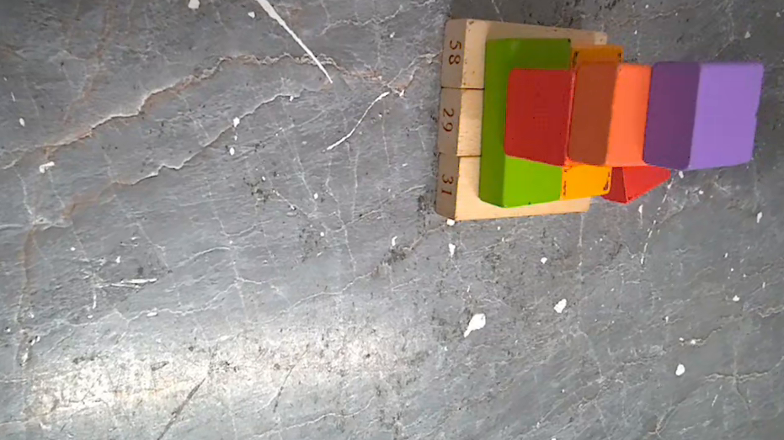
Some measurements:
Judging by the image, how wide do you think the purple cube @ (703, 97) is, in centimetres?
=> Roughly 3.4 centimetres.
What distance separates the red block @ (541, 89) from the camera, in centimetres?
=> Roughly 19.3 centimetres.
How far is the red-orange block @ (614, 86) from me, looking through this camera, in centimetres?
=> Roughly 16.9 centimetres.
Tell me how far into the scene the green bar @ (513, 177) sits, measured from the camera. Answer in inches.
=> Roughly 8.6 inches.
